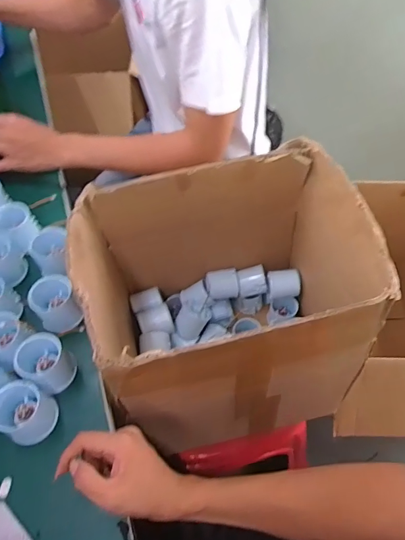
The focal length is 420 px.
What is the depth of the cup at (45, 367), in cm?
49.7
